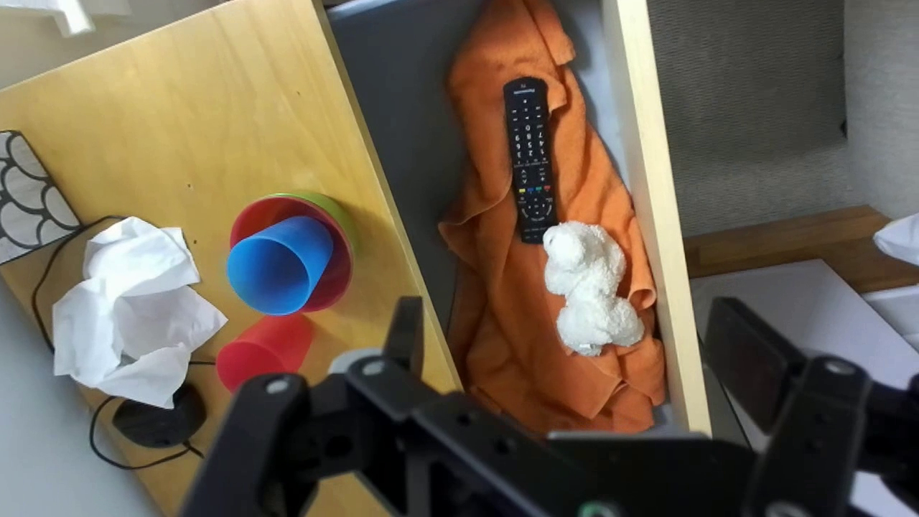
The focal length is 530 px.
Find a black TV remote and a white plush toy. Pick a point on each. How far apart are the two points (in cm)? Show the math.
Black TV remote: pixel (530, 155), depth ~ 66.1 cm
White plush toy: pixel (593, 287), depth ~ 64.7 cm
Difference across the image ~ 18.2 cm
Depth difference = 66.1 - 64.7 = 1.4 cm
Total distance = sqrt(difference across the image**2 + depth difference**2) = sqrt(18.2**2 + 1.4**2) = 18.3 cm
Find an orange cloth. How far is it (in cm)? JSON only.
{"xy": [499, 281], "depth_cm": 73.3}
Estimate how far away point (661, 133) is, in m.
0.50
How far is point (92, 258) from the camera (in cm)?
57.1
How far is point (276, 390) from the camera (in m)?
0.10
